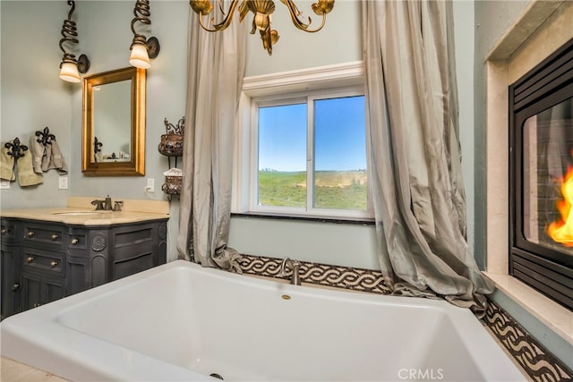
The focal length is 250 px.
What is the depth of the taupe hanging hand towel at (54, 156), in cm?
224.2
